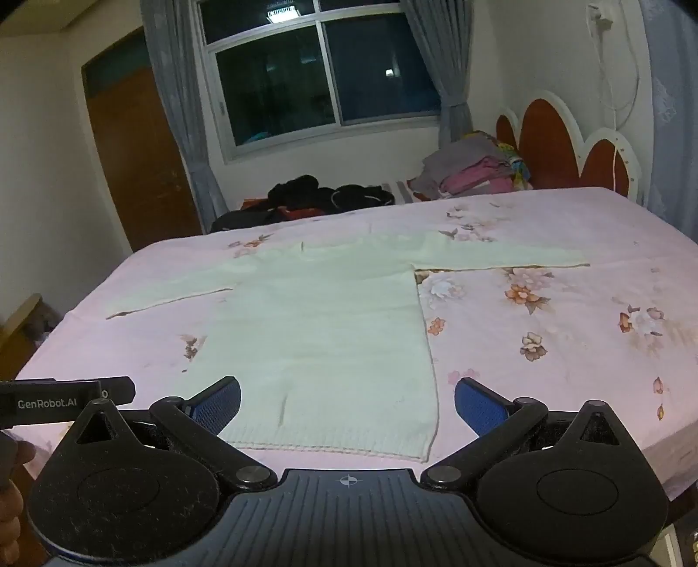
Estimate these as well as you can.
How far is pixel [70, 230] away from pixel [364, 440]?
[1] 1.71 metres
[2] 2.91 metres
[3] 4.96 metres
Answer:
[2]
distance pixel [199, 147] and pixel [106, 367]
[1] 1.32 metres
[2] 2.09 metres
[3] 0.83 metres
Answer:
[2]
Pixel [222, 203] is how far from pixel [180, 116]?
[1] 0.51 metres
[2] 0.78 metres
Answer:
[2]
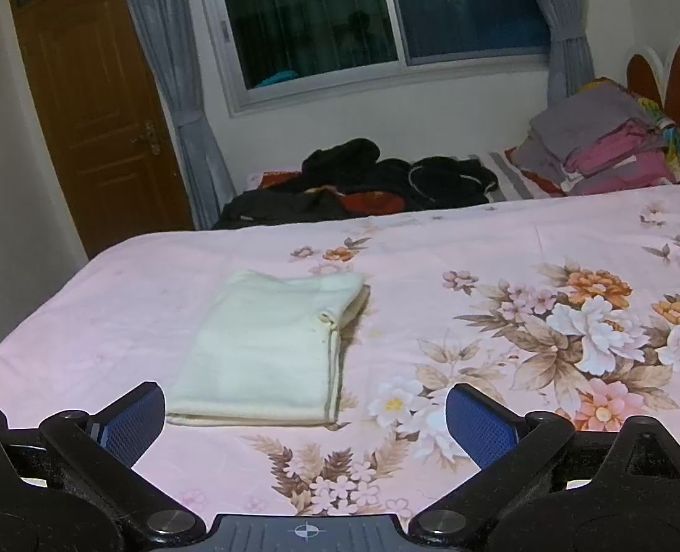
How far is pixel [620, 16] away from pixel [413, 458]?
[1] 1.35 metres
[2] 2.41 metres
Answer:
[2]
distance pixel [392, 110] and pixel [153, 178]
[1] 2.54 metres
[2] 1.34 metres
Answer:
[2]
Pixel [86, 290] is how far from pixel [259, 448]?
[1] 0.15 metres
[2] 0.56 metres
[3] 0.23 metres
[4] 0.36 metres
Answer:
[2]
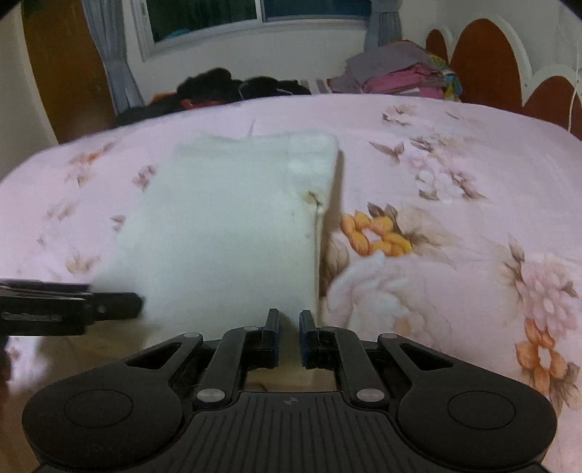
How far is pixel [234, 353] away from pixel [358, 69]?
[1] 0.92 metres
[2] 1.64 metres
Answer:
[2]
distance pixel [359, 50] and pixel [160, 223]
[1] 1.10 metres
[2] 0.62 metres
[3] 1.96 metres
Answer:
[3]
Pixel [463, 197] is how far from pixel [225, 37]?
[1] 1.94 metres
[2] 1.04 metres
Answer:
[1]
